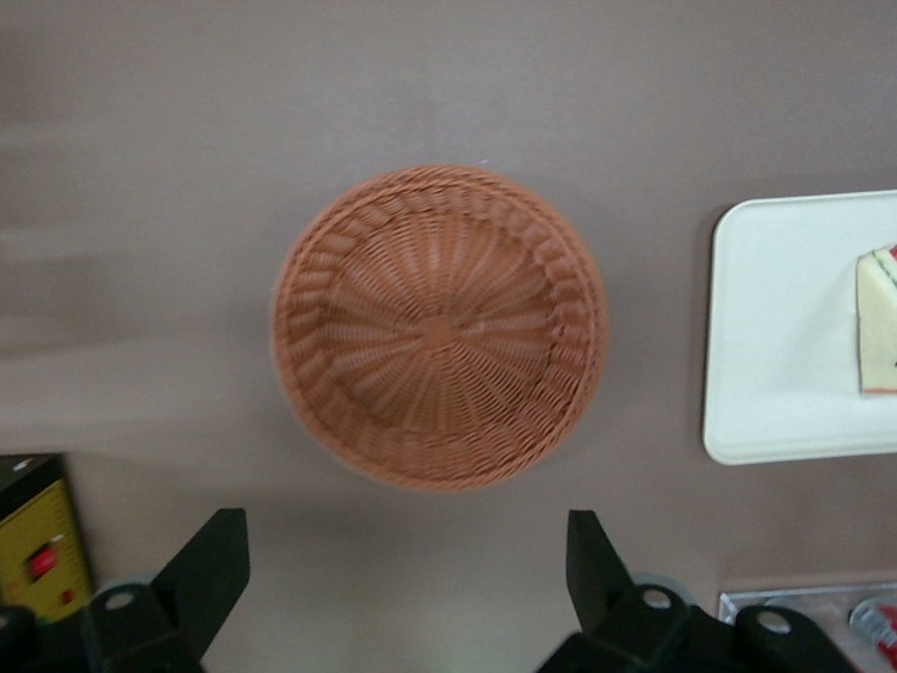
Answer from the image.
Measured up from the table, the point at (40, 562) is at 65 millimeters.
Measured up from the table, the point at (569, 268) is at 52 millimeters.
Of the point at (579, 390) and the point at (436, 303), the point at (436, 303) is lower.
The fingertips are 370 millimeters off the table.
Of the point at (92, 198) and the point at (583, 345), the point at (583, 345) is higher.
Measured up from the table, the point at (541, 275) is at 15 millimeters.
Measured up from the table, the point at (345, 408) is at 24 millimeters.
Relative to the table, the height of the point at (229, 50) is 0 millimeters.
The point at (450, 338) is 16 millimeters above the table.
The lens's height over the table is 514 millimeters.
